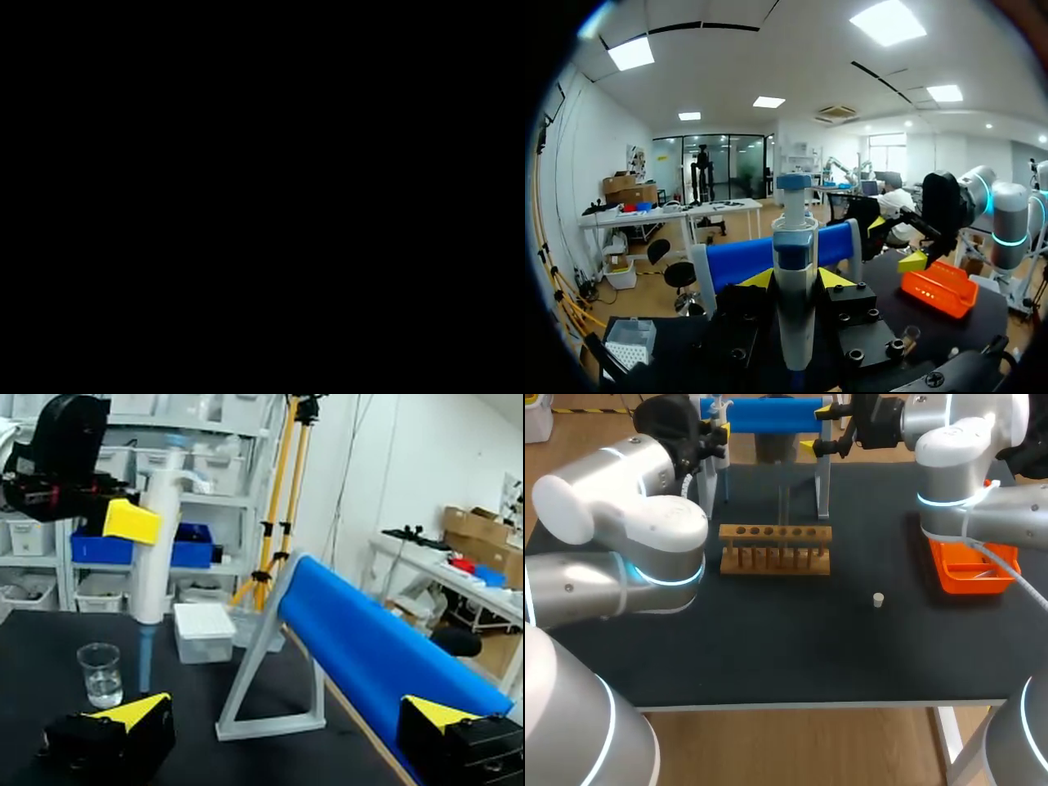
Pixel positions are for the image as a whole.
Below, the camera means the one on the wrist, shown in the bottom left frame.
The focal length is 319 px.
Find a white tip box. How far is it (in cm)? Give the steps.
Pixel: (204, 631)
Endpoints: (175, 634), (235, 629)
Size in pixels = sqrt((235 - 175)^2 + (634 - 629)^2) = 60 px
Real size ≈ 11.2 cm
Depth = focal length * real size / size in pixels = 319 * 11.2 / 60 = 59.5 cm
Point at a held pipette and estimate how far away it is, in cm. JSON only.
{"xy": [148, 559], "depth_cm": 21.9}
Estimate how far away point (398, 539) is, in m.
2.33
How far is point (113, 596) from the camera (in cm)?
176.9
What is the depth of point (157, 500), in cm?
20.6
